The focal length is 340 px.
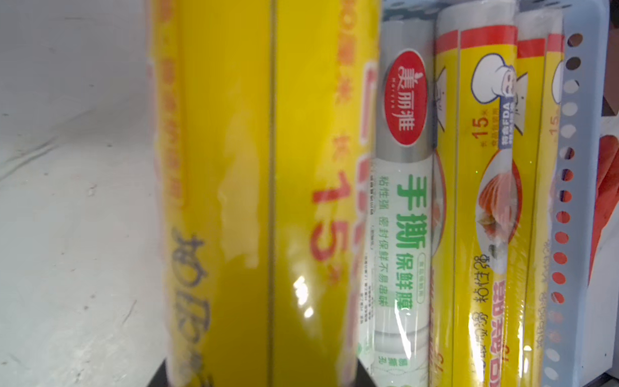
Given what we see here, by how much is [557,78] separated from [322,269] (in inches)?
9.33

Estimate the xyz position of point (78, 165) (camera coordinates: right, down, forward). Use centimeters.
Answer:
(-11.9, -1.3, 15.8)

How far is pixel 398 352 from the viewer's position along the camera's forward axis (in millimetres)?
234

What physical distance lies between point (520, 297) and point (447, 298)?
2.06 inches

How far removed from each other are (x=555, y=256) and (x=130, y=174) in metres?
0.309

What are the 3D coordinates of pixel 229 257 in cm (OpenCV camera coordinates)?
(-1.5, 1.1, 6.0)

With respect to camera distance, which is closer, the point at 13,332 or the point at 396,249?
the point at 13,332

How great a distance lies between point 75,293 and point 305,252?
165mm

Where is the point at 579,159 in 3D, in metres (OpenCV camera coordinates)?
(0.191, -0.024, 0.269)

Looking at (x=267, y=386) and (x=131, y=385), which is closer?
(x=267, y=386)

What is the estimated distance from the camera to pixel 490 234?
0.215 metres

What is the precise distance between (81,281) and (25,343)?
0.122 feet

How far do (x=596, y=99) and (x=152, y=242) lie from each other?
1.025 feet

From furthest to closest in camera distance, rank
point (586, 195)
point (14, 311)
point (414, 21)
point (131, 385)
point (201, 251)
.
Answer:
point (586, 195)
point (414, 21)
point (131, 385)
point (14, 311)
point (201, 251)

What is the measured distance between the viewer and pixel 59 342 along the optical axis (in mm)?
164

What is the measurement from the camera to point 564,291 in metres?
0.285

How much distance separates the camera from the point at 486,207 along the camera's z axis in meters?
0.212

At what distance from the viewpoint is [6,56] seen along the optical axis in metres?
0.137

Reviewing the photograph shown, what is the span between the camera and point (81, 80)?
0.507 feet

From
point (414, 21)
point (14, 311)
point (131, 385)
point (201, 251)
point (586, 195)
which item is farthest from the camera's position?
point (586, 195)

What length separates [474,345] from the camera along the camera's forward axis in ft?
0.752

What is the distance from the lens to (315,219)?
6.1 cm
